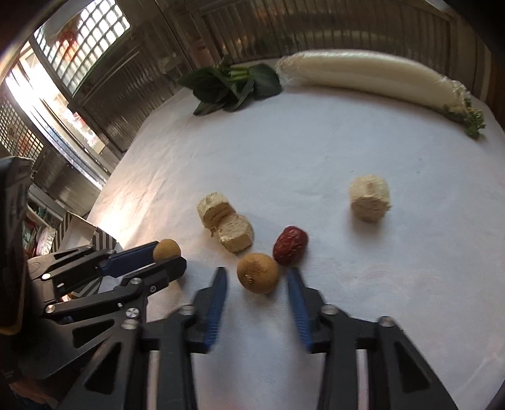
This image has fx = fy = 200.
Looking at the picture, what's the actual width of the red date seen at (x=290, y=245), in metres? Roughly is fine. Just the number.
0.02
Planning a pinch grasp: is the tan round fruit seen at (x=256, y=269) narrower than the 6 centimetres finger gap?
yep
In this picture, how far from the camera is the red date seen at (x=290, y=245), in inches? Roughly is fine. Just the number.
5
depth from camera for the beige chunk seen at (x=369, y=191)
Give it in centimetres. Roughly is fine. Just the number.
11
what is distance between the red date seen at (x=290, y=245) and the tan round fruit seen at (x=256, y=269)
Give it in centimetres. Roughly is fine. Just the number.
3
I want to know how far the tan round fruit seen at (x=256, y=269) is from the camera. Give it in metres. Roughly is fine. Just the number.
0.11
